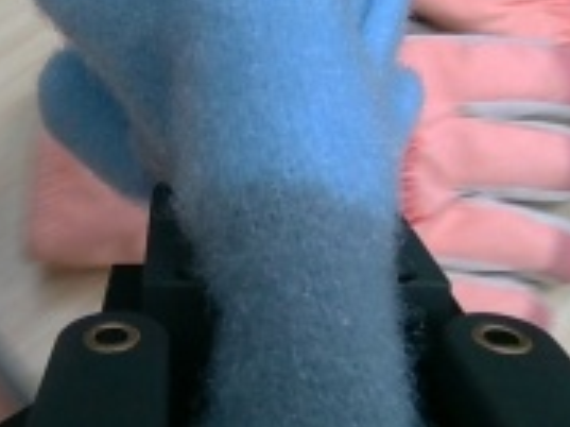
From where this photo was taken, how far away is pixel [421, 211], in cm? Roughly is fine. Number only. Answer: 24
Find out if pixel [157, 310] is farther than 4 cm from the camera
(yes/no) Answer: Yes
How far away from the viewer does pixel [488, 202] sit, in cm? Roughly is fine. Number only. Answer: 25
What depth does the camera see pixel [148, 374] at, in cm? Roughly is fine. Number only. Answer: 7
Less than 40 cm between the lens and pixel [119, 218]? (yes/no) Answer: Yes
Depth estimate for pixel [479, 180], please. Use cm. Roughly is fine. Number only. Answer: 24
